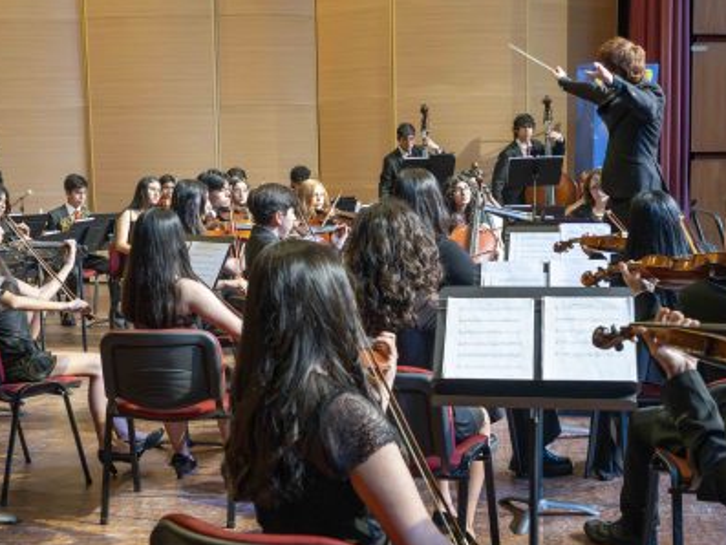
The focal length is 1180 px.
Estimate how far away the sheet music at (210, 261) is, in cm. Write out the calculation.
Edges: (211, 240), (211, 288)
True span ≈ 23.5 cm
Span in pixels = 288 − 240 = 48 px
Distance = focal length × true span / span in pixels = 1180 × 23.5 / 48 = 577.7 cm
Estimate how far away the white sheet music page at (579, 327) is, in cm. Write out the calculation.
Edges: (541, 344), (635, 344)
True span ≈ 23.1 cm
Span in pixels = 635 − 541 = 94 px
Distance = focal length × true span / span in pixels = 1180 × 23.1 / 94 = 290.0 cm
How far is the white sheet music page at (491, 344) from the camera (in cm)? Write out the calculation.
Edges: (442, 338), (534, 338)
True span ≈ 23.1 cm
Span in pixels = 534 − 442 = 92 px
Distance = focal length × true span / span in pixels = 1180 × 23.1 / 92 = 296.3 cm
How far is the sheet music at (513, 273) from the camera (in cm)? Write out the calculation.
Edges: (480, 273), (546, 274)
True span ≈ 26.7 cm
Span in pixels = √((546 − 480)² + (274 − 273)²) = 66 px
Distance = focal length × true span / span in pixels = 1180 × 26.7 / 66 = 477.4 cm
